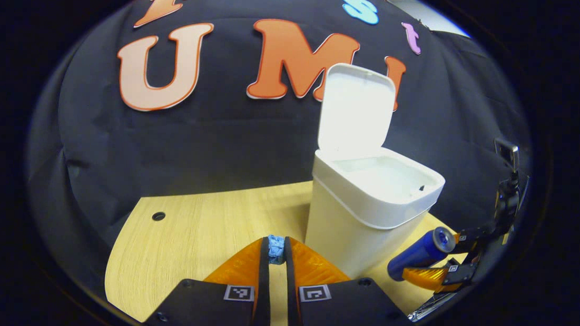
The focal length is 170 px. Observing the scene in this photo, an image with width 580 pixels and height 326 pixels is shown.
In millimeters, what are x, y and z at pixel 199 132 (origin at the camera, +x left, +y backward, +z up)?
(260, -434, 104)

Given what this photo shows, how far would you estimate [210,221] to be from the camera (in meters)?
0.464

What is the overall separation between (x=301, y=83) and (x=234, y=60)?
204 mm

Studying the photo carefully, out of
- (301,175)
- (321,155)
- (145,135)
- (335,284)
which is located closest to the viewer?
(335,284)

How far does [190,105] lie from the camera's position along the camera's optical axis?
37.6cm

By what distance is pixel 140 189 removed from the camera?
45.6 cm

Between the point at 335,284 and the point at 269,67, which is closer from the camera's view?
the point at 335,284

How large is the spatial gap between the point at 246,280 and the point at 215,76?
0.470 m

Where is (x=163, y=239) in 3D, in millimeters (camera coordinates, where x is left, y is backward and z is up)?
(379, -354, -266)

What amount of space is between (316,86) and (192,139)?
0.420 m

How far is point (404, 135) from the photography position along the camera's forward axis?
75.8cm

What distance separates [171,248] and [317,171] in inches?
18.35

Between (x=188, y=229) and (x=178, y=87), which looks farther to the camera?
(x=188, y=229)

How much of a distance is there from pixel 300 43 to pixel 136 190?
0.813m

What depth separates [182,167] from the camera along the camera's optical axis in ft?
1.572

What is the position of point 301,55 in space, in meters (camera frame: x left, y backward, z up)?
(-0.041, -0.390, 0.347)

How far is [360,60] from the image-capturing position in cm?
44.8

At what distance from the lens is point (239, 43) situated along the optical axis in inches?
12.59

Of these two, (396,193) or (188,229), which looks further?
(188,229)

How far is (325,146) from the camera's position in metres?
0.306

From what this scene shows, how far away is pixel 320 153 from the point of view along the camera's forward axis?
0.971 feet

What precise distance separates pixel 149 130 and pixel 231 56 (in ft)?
1.113

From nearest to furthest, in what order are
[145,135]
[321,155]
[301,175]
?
1. [321,155]
2. [145,135]
3. [301,175]
